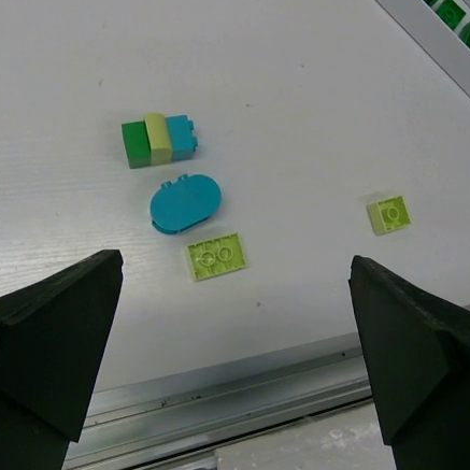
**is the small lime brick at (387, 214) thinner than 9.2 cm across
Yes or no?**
Yes

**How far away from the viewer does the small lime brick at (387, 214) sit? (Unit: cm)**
I'd estimate 41.7 cm.

